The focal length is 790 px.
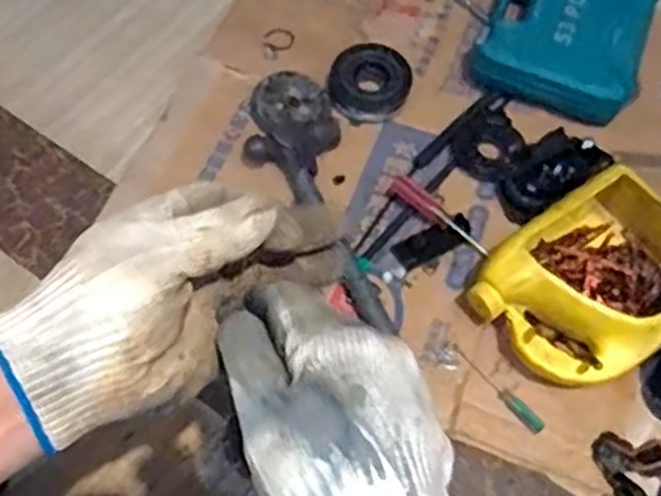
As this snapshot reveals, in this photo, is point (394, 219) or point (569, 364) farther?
point (394, 219)

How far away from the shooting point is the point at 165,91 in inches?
40.68

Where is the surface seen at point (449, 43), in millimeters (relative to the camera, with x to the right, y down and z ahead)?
(166, -286, 1115)

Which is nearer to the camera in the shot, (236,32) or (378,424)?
(378,424)

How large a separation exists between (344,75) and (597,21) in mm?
347

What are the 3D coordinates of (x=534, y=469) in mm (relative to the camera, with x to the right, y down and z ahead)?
(208, 226, 818)

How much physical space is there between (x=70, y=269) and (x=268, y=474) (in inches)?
4.65

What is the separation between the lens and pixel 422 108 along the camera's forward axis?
41.33 inches

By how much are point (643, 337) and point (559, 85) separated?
0.36m

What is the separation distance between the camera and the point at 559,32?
105.0 centimetres

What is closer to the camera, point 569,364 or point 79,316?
point 79,316

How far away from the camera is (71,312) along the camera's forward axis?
314 mm

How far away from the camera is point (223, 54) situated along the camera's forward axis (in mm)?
1060

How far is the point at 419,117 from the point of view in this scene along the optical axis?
104.0 centimetres

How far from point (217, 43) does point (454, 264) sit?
447mm

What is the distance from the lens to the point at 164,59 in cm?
106.4

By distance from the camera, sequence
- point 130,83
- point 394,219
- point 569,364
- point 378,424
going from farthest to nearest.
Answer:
point 130,83, point 394,219, point 569,364, point 378,424

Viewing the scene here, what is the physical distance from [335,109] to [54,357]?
0.75m

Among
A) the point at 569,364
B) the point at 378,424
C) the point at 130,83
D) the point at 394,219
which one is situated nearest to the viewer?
the point at 378,424

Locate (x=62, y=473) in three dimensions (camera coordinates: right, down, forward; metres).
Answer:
(-0.271, 0.228, 0.784)

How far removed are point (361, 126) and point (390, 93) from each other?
5.9 cm

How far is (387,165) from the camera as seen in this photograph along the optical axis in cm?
98.9

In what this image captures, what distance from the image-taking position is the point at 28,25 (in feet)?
3.59
